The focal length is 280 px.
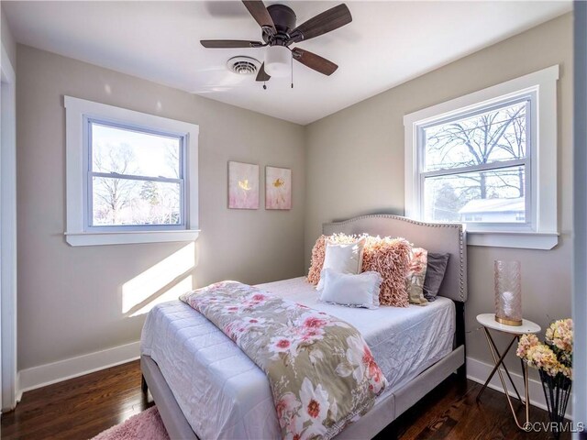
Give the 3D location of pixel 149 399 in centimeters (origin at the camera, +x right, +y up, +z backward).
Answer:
(-105, -130, -202)

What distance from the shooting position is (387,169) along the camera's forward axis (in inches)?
115

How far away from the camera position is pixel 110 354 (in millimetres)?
2502

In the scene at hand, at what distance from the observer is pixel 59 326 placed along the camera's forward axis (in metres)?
2.30

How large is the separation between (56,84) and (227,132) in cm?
151

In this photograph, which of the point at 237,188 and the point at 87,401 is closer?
the point at 87,401

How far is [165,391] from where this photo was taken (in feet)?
5.03

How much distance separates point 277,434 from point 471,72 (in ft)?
9.28

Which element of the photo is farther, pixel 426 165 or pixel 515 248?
pixel 426 165

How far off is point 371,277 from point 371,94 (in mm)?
2008

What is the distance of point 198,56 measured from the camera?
2.28m

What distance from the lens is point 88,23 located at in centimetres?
191

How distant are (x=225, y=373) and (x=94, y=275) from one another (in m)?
1.94

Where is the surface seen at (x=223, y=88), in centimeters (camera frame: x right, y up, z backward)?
(-72, 134, -285)

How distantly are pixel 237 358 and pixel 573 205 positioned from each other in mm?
1284

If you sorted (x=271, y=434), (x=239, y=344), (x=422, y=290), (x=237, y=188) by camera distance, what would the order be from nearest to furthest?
(x=271, y=434), (x=239, y=344), (x=422, y=290), (x=237, y=188)

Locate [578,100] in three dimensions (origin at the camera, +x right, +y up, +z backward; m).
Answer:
(0.43, 0.18, -0.42)

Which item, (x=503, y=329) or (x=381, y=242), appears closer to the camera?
(x=503, y=329)

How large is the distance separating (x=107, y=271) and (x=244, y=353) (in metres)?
1.86

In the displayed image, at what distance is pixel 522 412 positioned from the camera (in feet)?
6.12

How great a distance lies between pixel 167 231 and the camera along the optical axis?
2.77 m

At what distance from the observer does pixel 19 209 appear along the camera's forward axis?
2.13 m

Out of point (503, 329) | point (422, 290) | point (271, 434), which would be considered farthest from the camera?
point (422, 290)
